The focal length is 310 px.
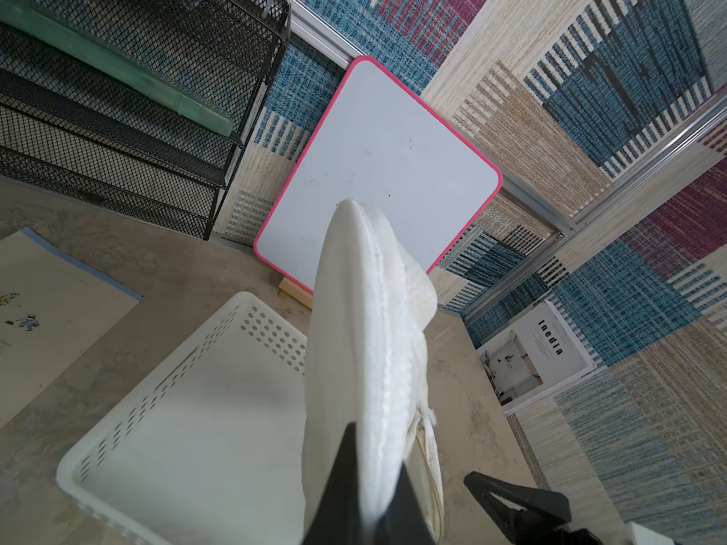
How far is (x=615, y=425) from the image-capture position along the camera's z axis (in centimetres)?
63.3

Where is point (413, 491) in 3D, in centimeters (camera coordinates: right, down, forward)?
(1.1, 4.5, 6.8)

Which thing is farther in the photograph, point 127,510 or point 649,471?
point 649,471

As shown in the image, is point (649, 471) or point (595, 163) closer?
point (649, 471)

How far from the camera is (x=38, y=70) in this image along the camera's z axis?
0.368m

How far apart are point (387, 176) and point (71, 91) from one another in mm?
415

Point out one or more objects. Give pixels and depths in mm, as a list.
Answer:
- open book (20, 321): 348 mm

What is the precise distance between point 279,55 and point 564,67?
0.470 metres

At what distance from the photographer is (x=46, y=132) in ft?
1.324

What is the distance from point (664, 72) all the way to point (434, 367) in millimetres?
705

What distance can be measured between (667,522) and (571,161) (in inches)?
26.15

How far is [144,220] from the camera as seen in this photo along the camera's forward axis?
49.6 cm

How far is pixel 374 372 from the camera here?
7.6 cm

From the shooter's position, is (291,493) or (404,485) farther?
(291,493)

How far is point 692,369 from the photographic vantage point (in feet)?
1.829

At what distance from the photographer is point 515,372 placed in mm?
816

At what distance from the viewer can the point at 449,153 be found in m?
0.434

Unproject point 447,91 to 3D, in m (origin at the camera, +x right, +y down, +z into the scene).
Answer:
(0.137, -0.275, 0.486)
